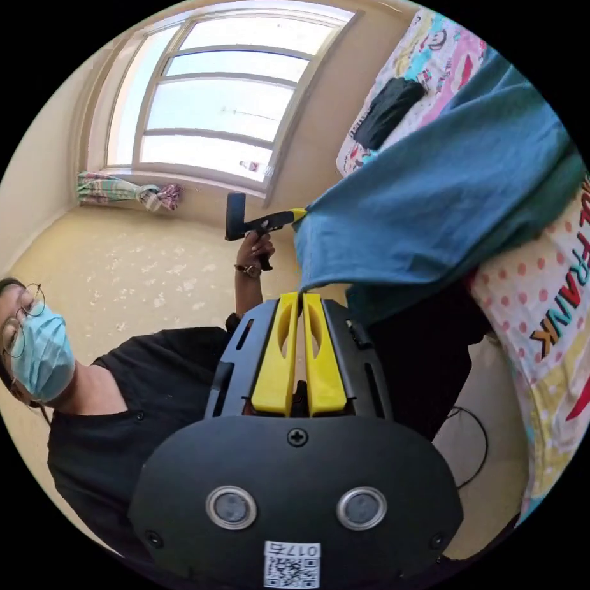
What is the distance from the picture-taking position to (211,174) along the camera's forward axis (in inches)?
43.23

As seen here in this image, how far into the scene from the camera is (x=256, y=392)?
6.1 cm

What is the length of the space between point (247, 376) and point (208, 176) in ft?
5.05

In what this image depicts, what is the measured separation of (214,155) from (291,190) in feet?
2.21

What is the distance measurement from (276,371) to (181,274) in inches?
39.02

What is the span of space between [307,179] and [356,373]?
1.27 m

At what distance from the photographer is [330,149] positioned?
2.912 ft

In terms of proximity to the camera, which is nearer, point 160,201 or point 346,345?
point 346,345

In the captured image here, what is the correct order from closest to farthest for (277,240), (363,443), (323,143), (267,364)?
(363,443), (267,364), (323,143), (277,240)

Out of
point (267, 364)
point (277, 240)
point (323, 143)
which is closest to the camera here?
point (267, 364)

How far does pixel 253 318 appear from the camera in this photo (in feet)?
0.31

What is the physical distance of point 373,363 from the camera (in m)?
0.07

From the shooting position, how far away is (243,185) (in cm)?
115.4

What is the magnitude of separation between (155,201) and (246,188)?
0.70m

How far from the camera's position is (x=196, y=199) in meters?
1.12

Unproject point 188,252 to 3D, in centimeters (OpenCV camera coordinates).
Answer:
(-65.2, -26.3, 97.3)

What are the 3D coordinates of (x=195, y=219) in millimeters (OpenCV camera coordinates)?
(-789, -599, 1220)

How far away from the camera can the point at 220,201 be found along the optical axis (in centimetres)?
114.2

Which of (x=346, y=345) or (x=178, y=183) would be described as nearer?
(x=346, y=345)

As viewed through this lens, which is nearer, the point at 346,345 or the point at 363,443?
the point at 363,443

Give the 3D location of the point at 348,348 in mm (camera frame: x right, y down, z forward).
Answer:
(24, 24, 77)

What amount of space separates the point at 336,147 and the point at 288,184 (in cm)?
40.1

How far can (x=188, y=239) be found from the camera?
1.05m
